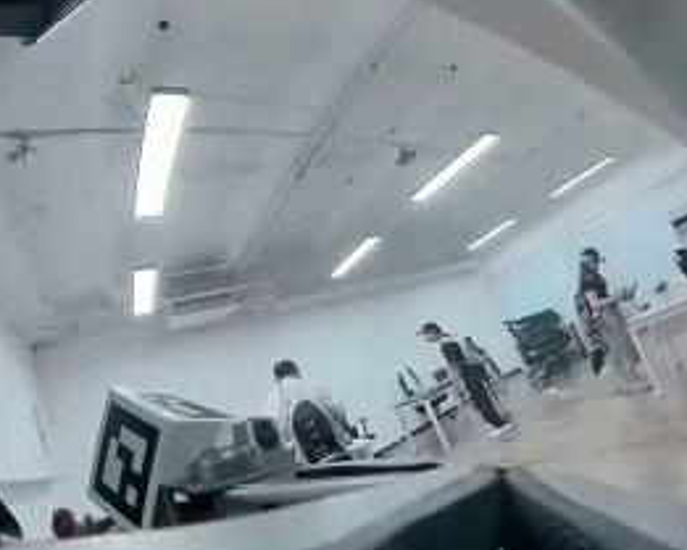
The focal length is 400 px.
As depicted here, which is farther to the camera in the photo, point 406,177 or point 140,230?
point 406,177

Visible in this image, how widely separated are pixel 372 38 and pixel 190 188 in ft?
7.396

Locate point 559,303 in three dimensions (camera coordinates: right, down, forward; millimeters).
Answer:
(3467, 496, 5829)

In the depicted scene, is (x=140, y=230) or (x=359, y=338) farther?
(x=359, y=338)

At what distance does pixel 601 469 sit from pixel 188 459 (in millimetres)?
2962

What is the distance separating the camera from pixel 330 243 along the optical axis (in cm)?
679.6

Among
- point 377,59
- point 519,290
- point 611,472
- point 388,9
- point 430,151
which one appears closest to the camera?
point 611,472

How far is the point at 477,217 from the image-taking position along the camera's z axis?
21.588 ft

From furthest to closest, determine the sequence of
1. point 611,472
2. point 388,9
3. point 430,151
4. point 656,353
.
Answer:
point 430,151
point 656,353
point 388,9
point 611,472

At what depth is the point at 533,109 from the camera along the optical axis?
446.6cm

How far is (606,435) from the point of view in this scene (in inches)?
105.64

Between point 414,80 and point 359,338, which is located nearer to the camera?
point 414,80

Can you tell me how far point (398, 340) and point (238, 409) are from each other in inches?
103.15

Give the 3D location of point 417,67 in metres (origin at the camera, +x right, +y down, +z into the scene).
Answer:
(0.568, -1.905, 3.397)

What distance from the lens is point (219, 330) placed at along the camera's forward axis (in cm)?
613.8

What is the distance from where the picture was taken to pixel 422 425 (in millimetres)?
5799

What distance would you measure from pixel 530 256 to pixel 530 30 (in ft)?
17.889

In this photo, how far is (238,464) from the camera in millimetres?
223

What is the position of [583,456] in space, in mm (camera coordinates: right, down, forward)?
(1764, 1474, 2550)

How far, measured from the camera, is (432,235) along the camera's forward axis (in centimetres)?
676.4

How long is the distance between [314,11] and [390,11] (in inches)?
20.97

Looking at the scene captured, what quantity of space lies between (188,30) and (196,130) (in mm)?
831

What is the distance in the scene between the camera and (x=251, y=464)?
0.232 meters
